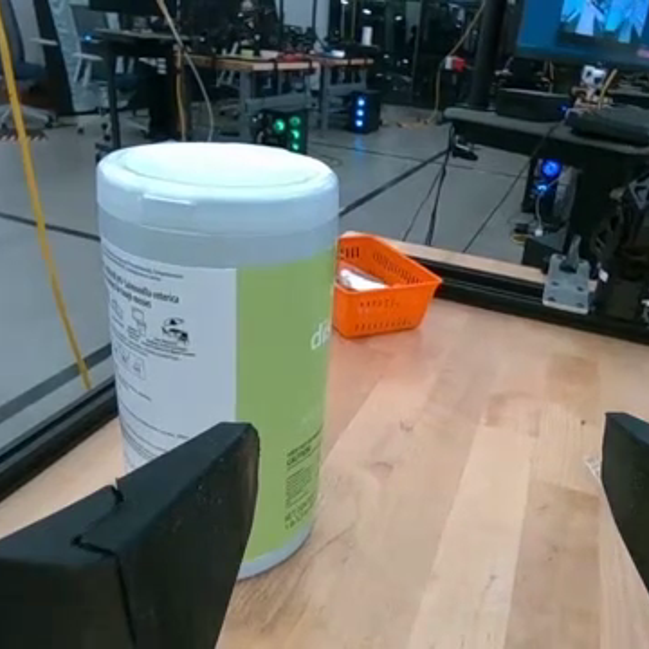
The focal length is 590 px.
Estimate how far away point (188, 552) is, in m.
0.075
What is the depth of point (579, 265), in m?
0.733
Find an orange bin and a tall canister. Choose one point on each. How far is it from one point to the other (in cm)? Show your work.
Orange bin: at (388, 309), depth ≈ 58.0 cm
Tall canister: at (219, 210), depth ≈ 22.4 cm
Offset across the image ≈ 7.8 cm
Depth offset = 58.0 - 22.4 = 35.6 cm
Distance = sqrt(offset across the image^2 + depth offset^2) = sqrt(7.8^2 + 35.6^2) = 36.4 cm
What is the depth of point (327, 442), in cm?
43.5
